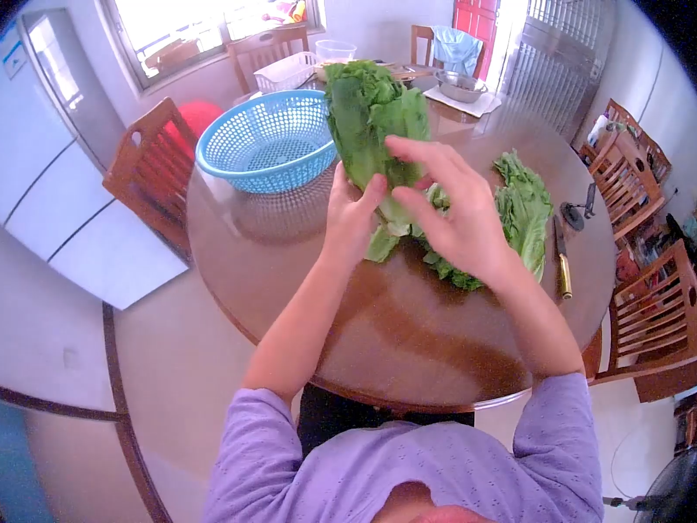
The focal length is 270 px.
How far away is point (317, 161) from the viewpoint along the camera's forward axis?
17.78 inches

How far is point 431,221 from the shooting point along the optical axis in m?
0.214

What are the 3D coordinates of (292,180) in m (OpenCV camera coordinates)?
(-0.099, -0.149, 0.465)

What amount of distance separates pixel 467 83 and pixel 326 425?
1.111 m

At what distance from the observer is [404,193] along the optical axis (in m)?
0.221

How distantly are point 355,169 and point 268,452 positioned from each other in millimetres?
322

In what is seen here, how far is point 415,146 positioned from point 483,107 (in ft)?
2.541

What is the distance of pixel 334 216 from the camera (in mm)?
303

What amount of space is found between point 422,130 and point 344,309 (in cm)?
28.8

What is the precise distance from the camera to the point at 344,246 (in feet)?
1.000

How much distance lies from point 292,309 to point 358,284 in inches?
5.65

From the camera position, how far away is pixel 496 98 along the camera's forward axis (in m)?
0.751

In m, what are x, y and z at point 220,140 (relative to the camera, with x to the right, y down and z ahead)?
(-0.287, -0.283, 0.518)

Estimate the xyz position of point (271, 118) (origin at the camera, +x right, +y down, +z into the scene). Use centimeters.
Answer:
(-18.4, -36.3, 58.0)

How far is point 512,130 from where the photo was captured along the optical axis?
6.894ft

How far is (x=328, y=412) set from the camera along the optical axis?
50.6cm

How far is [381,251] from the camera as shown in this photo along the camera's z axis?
42.8cm

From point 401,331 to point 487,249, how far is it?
0.255 m
